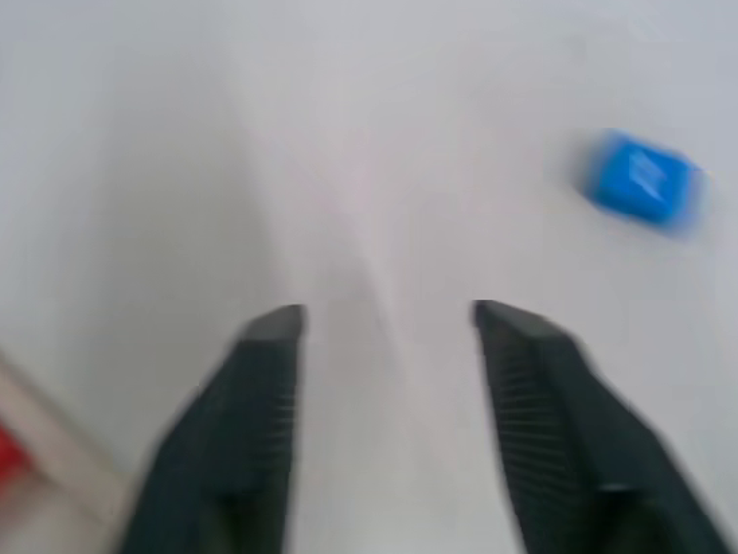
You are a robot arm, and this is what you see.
Q1. The spot at (43, 421) and the spot at (601, 393): which is further from the camera?
A1. spot at (43, 421)

Q2. camera to the spot at (281, 346) distance pls
(Unit: cm) Just the number.
A2. 7.6

Q3. dist the spot at (605, 179) to the spot at (43, 421)? (Unit: cm) Just the number.
A3. 18.7

Q4. Estimate how far the spot at (601, 393) lies from the spot at (243, 347) in the physical scene. (Unit: cm) Just the number.
A4. 4.8

Q5. At what distance from the camera does the spot at (243, 347) appear? (Unit: cm) Just the number.
A5. 7.5

Q6. Depth of the spot at (288, 257) minus depth of the spot at (262, 432)? (Unit: cm) Just the number.
A6. 11.1

Q7. Where along the depth axis is the spot at (605, 179), counting from the camera? (Unit: cm) Just the number.
A7. 17.9

Q8. Next, the distance between the spot at (262, 432) and the spot at (281, 346). (Unit: cm) Just the number.
A8. 1.5

